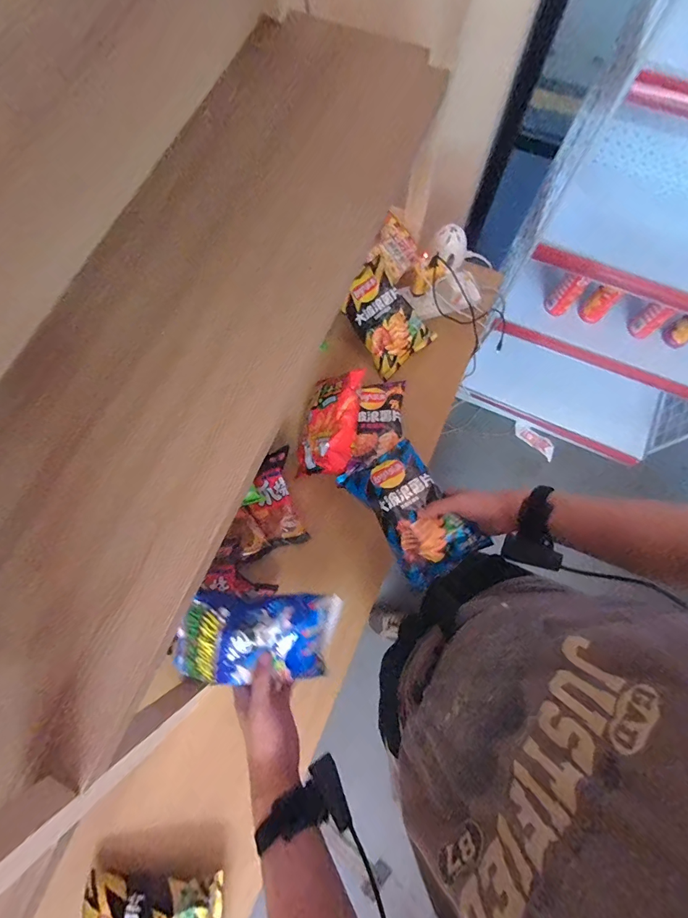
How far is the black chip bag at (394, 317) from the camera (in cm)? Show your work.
Opposite edges: (355, 277), (410, 357)
True span ≈ 19.1 cm
Span in pixels = √((410 − 355)² + (357 − 277)²) = 97 px
Focal length ≈ 400 px
Depth = focal length × true span ÷ span in pixels = 400 × 19.1 ÷ 97 = 78.8 cm
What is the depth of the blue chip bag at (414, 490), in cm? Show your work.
Opposite edges: (374, 460), (453, 568)
True span ≈ 20.0 cm
Span in pixels = √((453 − 374)² + (568 − 460)²) = 134 px
Depth = focal length × true span ÷ span in pixels = 400 × 20.0 ÷ 134 = 59.7 cm
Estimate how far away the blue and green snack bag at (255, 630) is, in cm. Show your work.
Opposite edges: (174, 638), (330, 641)
True span ≈ 20.2 cm
Span in pixels = √((330 − 174)² + (641 − 638)²) = 156 px
Depth = focal length × true span ÷ span in pixels = 400 × 20.2 ÷ 156 = 51.8 cm
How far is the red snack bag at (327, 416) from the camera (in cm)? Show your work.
Opposite edges: (352, 369), (336, 476)
True span ≈ 19.0 cm
Span in pixels = √((352 − 336)² + (476 − 369)²) = 108 px
Depth = focal length × true span ÷ span in pixels = 400 × 19.0 ÷ 108 = 70.4 cm
